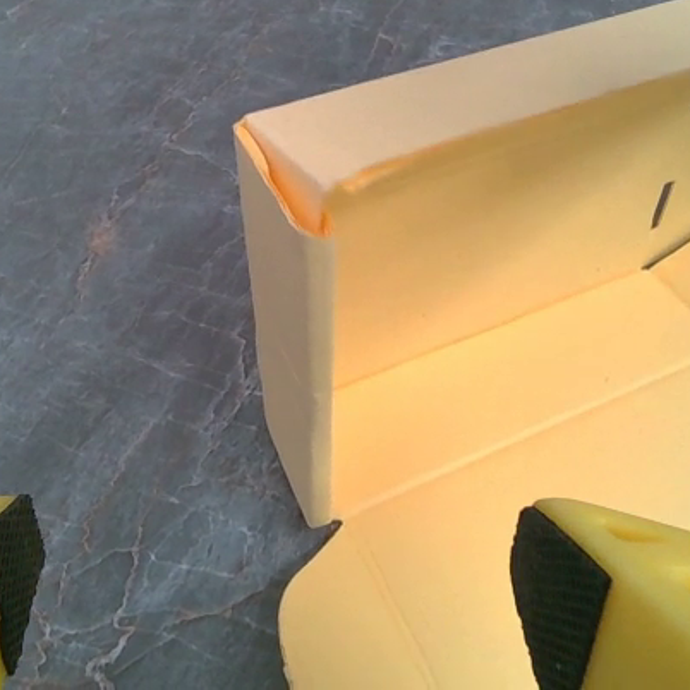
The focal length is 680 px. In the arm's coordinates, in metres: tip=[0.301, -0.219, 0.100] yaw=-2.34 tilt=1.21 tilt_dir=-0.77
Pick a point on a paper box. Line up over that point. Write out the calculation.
Paper box: pixel (514, 244)
Spot straight below the gripper: (281, 687)
Error right in the picture ≈ 0.068 m
Error up in the picture ≈ 0.104 m
Picture right, in the arm's axes = (cos(yaw), sin(yaw)) = (cos(-2.34), sin(-2.34)) = (-0.696, -0.718)
Picture up, in the arm's axes = (-sin(yaw), cos(yaw)) = (0.718, -0.696)
Move = error right × picture right + error up × picture up = 0.068 × (-0.696, -0.718) + 0.104 × (0.718, -0.696) = (0.027, -0.121) m
New position = tip + move = (0.301, -0.219) + (0.027, -0.121) = (0.328, -0.340) m
Distance to move = √(0.027² + (-0.121)²) = 0.124 m
Lined up to begin with (within 0.02 m)? 0.124 ≥ 0.02, so no
